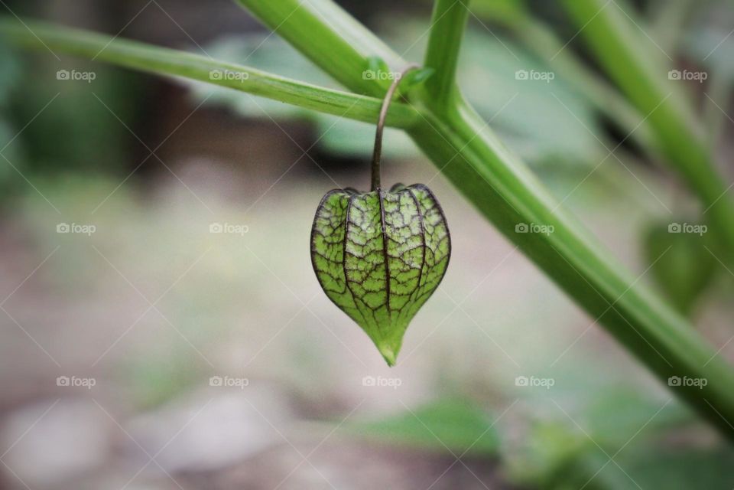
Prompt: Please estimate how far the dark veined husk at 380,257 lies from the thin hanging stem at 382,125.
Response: 2.2 cm

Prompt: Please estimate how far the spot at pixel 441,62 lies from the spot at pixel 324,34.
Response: 1.8 cm

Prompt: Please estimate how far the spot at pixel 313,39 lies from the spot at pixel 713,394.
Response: 9.4 cm

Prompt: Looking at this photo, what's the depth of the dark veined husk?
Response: 16.1 cm

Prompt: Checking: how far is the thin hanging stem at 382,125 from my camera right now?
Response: 15.1 cm

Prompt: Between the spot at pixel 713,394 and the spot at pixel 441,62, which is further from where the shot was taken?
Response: the spot at pixel 713,394

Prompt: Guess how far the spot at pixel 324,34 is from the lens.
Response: 15.9 cm

